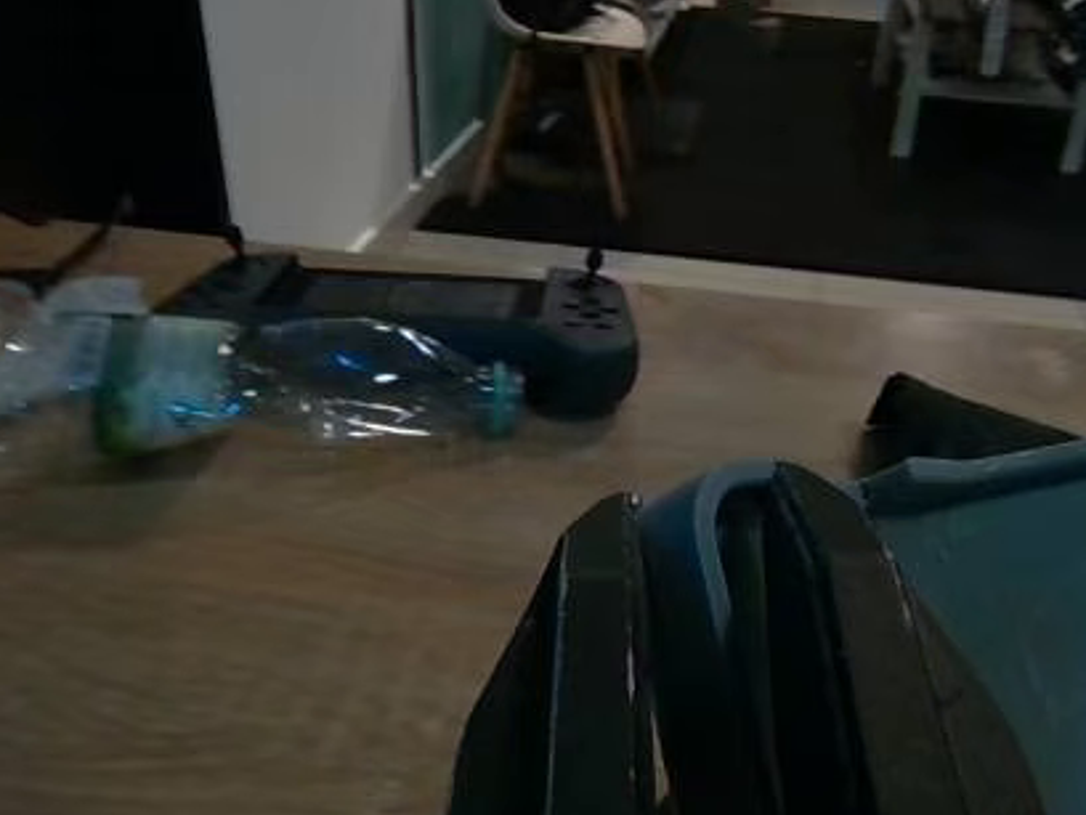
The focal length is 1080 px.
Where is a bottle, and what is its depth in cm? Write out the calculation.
Location: (335, 378)
Endpoints: (100, 388), (508, 367)
Size in pixels = sqrt((508 - 100)^2 + (388 - 367)^2) = 409 px
Actual size: about 14.7 cm
Distance = focal length * actual size / size in pixels = 1080 * 14.7 / 409 = 38.8 cm
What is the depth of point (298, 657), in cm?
31.1
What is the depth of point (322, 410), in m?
0.406
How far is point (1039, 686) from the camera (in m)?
0.128
